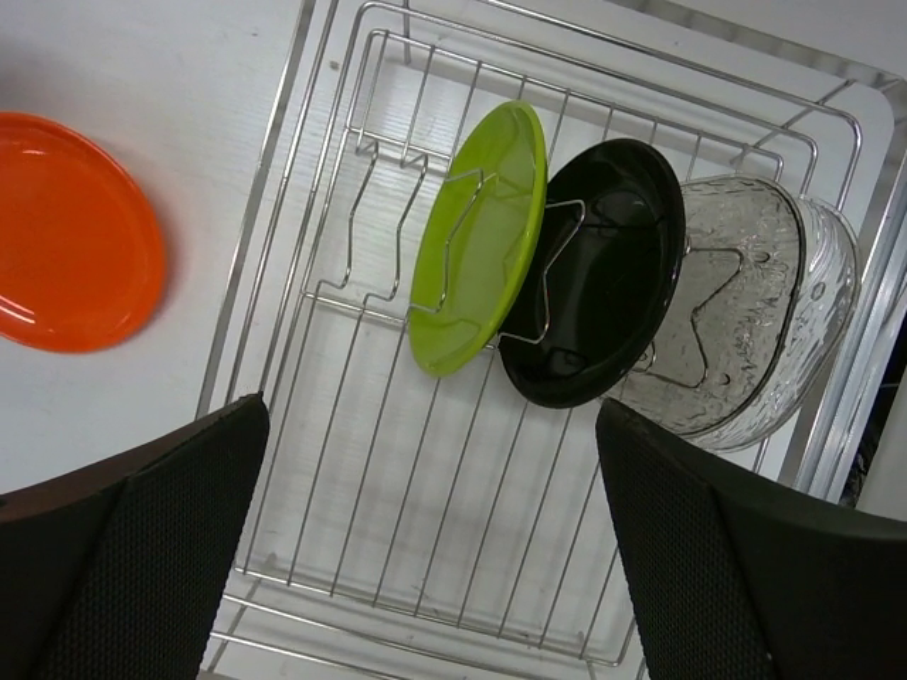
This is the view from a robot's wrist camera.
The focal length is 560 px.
Which side of the image centre is crowded by the orange plate located at (82, 261), left or right? Left
Is there more horizontal room between the orange plate located at (82, 261) and the right edge of the photo than between it and the left edge? Yes
If this photo were rotated a quarter turn anticlockwise, which part would the black plate located at (612, 279) end up in, top or bottom? Top
